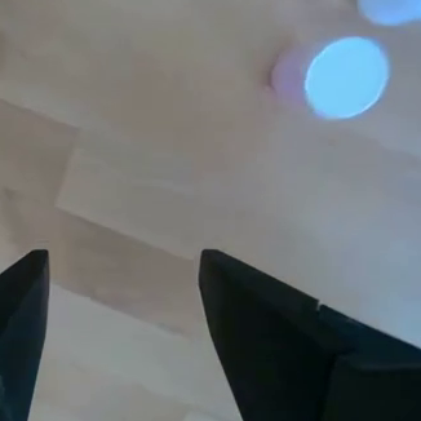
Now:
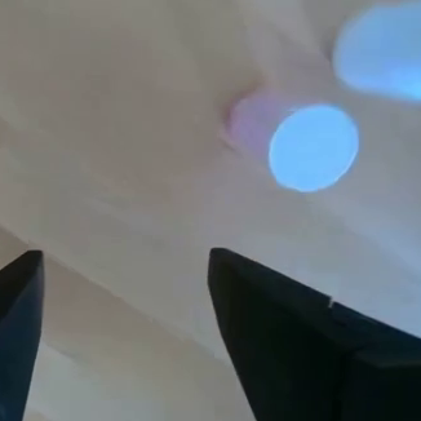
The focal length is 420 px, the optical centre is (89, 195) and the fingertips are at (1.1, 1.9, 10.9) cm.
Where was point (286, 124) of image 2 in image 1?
[316, 61]
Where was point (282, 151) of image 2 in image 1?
[316, 85]
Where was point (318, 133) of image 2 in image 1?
[349, 62]
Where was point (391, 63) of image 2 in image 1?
out of view
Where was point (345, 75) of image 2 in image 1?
[372, 15]
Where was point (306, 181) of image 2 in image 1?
[344, 108]
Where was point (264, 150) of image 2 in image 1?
[301, 92]
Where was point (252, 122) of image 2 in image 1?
[288, 74]
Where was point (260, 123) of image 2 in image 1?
[295, 71]
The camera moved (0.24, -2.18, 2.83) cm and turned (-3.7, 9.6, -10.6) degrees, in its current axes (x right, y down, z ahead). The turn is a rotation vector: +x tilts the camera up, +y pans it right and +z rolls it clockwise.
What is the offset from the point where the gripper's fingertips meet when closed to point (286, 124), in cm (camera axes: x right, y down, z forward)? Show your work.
Same point in image 1: (316, 61)
Lens distortion: small
Without the rotation = (316, 61) rotated by (3.7, -9.6, 10.6) degrees = (257, 78)
Shift in y = 78 - 124 = -46 px
Pixels from centre = 78 - 195 = -117 px
Depth = (focal length × move down - pixels from centre × move ahead) / shift = (420 × (-2.18) - (-117) × 2.83) / (-46) = (-915.6 - (-331.11)) / (-46) = -584.49 / (-46) = 12.7 cm
Right of the camera = (x - centre x) × depth / focal length = (286 - 89) × 12.7 / 420 = 6.0 cm
Down from the camera = (y - centre y) × depth / focal length = (124 - 195) × 12.7 / 420 = -2.1 cm
From the fingertips = (right, down, depth) - fingertips = (6.0, -2.1, 12.7) - (1.1, 1.9, 10.9) = (4.9, -4.0, 1.8) cm
If I closed now, would that point be between the fingertips? no
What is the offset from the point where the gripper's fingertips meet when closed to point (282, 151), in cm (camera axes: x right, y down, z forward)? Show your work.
Same point in image 1: (316, 85)
Lens distortion: small
Without the rotation = (316, 85) rotated by (3.7, -9.6, 10.6) degrees = (252, 100)
Shift in y = 100 - 151 = -51 px
Pixels from centre = 100 - 195 = -95 px
Depth = (focal length × move down - pixels from centre × move ahead) / shift = (420 × (-2.18) - (-95) × 2.83) / (-51) = (-915.6 - (-268.85)) / (-51) = -646.75 / (-51) = 12.7 cm
Right of the camera = (x - centre x) × depth / focal length = (282 - 89) × 12.7 / 420 = 5.8 cm
Down from the camera = (y - centre y) × depth / focal length = (151 - 195) × 12.7 / 420 = -1.3 cm
From the fingertips = (right, down, depth) - fingertips = (5.8, -1.3, 12.7) - (1.1, 1.9, 10.9) = (4.7, -3.2, 1.8) cm
If I closed now, would that point be between the fingertips? no
